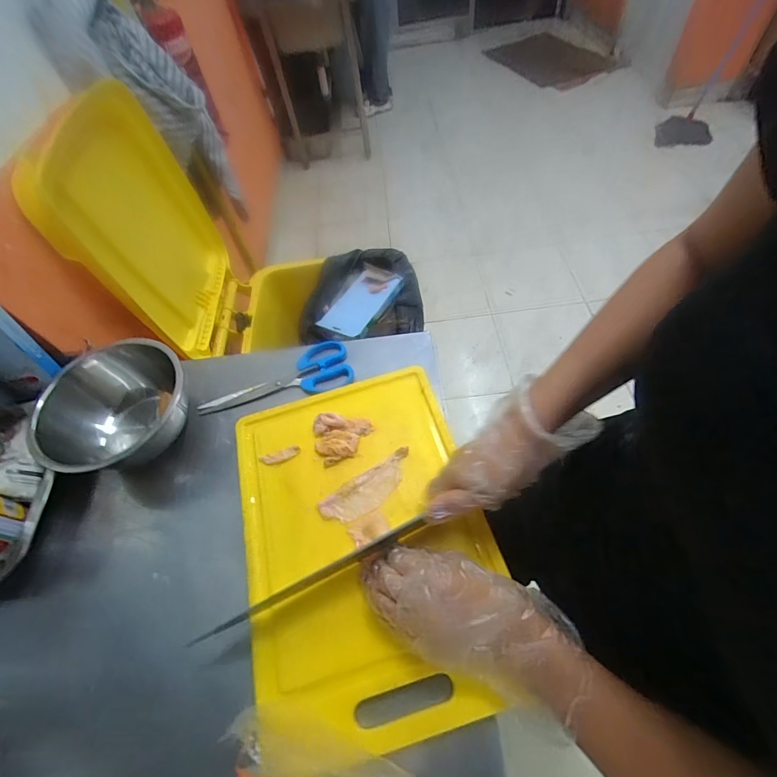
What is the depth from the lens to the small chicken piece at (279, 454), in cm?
44.8
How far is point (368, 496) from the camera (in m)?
0.404
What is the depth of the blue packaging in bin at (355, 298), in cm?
91.2
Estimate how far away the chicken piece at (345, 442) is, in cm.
44.7
